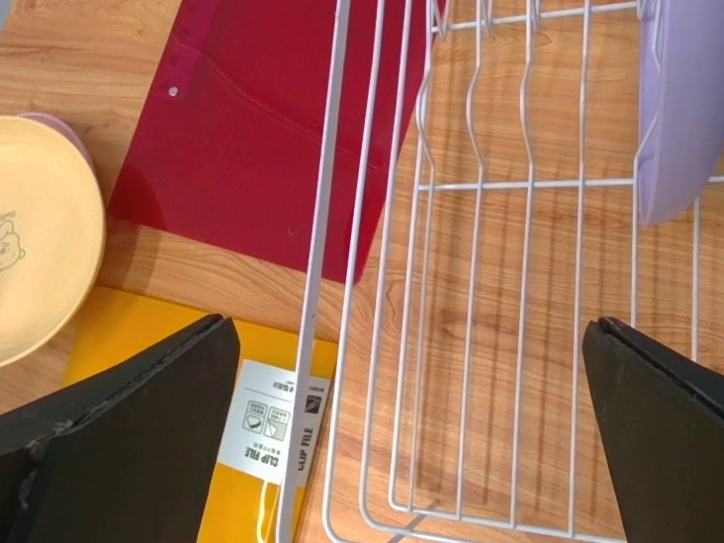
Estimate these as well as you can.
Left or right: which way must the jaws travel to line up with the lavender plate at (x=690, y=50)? Right
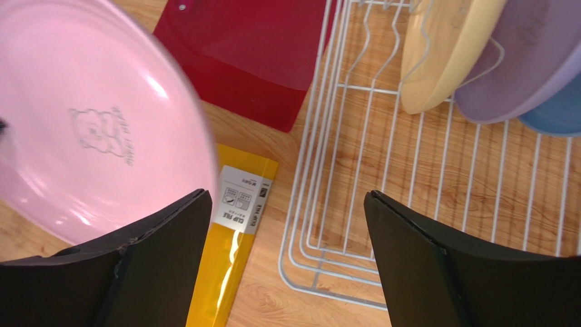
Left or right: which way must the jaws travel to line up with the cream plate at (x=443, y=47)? Right
